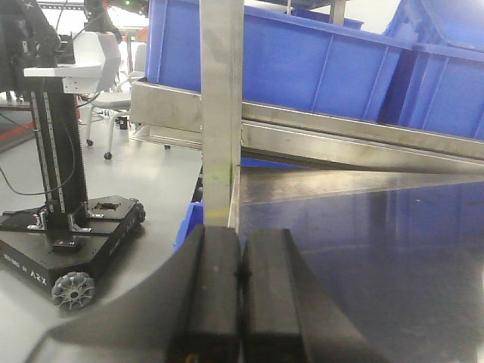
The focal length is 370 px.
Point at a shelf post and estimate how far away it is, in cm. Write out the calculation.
Location: (221, 113)
Opposite edges: (202, 115), (240, 115)
Span in the image = 240 − 202 = 38 px
Actual span ≈ 6.1 cm
Depth = focal length × actual span ÷ span in the image = 370 × 6.1 ÷ 38 = 59.4 cm
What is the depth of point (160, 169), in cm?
262.2
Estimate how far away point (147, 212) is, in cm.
203.5
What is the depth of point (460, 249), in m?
0.394
